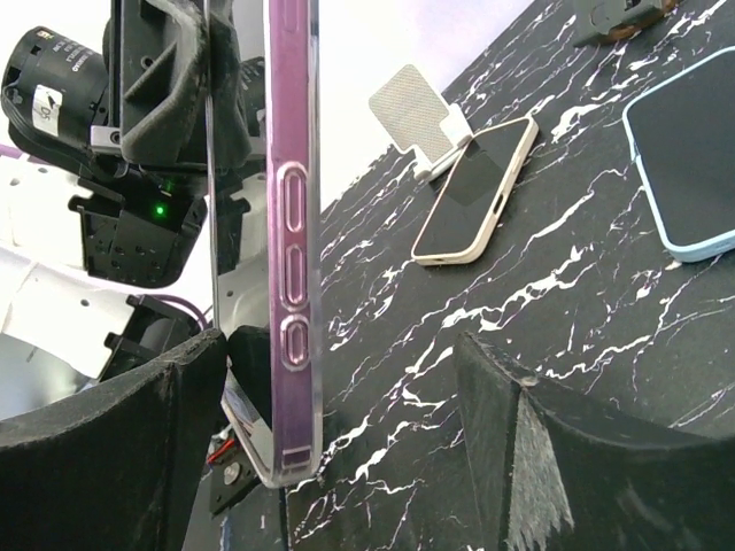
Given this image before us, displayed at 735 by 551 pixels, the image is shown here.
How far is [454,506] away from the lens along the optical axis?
273mm

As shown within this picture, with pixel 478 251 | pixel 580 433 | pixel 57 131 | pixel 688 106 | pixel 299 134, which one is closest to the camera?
pixel 580 433

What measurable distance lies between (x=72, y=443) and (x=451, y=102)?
59.3 centimetres

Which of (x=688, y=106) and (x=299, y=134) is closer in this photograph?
(x=299, y=134)

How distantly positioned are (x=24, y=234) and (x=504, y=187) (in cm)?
34.5

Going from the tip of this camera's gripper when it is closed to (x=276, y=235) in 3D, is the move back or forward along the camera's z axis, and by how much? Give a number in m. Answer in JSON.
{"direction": "back", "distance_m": 0.053}

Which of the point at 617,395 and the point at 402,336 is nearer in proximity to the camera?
the point at 617,395

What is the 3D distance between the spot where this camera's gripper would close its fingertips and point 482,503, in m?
0.060

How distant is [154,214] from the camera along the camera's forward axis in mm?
307

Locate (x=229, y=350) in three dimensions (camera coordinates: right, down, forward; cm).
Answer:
(-4.0, 2.2, 14.3)

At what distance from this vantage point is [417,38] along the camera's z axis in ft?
2.125

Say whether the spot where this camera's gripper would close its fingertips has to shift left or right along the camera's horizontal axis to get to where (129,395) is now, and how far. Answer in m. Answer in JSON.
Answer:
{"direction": "left", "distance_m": 0.034}

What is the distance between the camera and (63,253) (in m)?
0.323

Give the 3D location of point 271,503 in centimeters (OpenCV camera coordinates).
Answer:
(-7.6, 18.1, 39.1)

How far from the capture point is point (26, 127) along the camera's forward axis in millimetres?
280

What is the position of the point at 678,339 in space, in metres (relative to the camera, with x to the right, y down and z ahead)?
(0.151, 0.031, 0.241)

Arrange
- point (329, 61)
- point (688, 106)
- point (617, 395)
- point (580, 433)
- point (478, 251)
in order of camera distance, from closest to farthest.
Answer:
point (580, 433) < point (617, 395) < point (688, 106) < point (478, 251) < point (329, 61)

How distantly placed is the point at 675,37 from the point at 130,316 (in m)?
0.487

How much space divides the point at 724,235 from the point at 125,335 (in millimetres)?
418

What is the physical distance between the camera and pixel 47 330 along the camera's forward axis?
0.392 meters

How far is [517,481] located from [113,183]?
0.297 meters

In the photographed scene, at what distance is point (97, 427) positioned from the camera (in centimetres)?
7.5

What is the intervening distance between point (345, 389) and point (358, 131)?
0.409 m

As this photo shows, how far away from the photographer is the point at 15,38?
22.03 inches

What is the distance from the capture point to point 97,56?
10.67 inches

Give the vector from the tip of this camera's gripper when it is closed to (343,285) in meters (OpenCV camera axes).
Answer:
(-0.016, -0.009, 0.369)

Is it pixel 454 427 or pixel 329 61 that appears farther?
pixel 329 61
